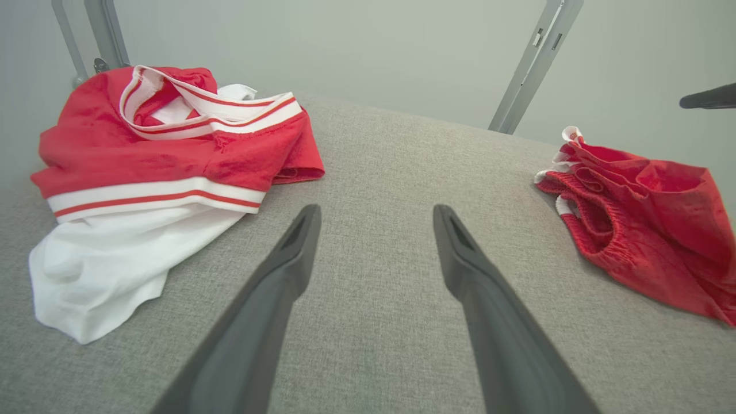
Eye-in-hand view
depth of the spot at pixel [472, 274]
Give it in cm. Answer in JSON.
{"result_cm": 7.4}
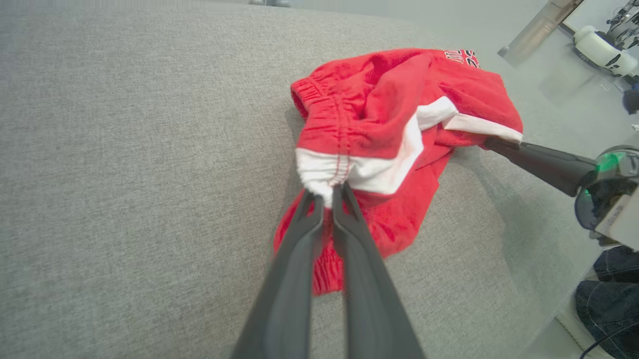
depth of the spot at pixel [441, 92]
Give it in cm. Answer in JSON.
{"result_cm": 21.1}
